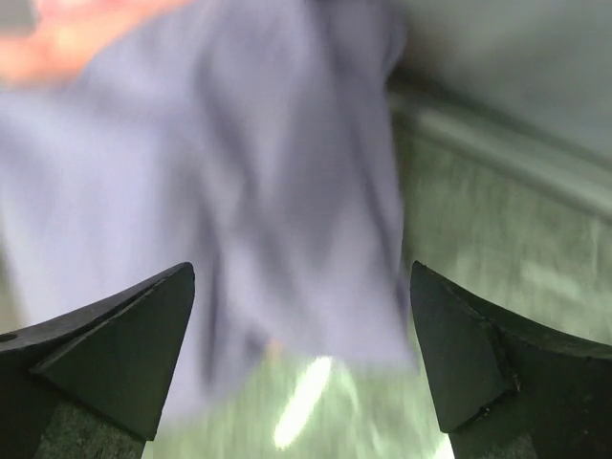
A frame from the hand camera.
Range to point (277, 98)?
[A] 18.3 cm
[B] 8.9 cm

A

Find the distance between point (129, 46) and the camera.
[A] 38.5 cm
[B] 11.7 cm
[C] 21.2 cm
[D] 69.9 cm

C

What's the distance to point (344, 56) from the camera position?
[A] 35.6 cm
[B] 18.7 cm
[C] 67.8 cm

B

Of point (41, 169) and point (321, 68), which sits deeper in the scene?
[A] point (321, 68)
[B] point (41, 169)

B

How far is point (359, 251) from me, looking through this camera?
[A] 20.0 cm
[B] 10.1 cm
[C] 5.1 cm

A

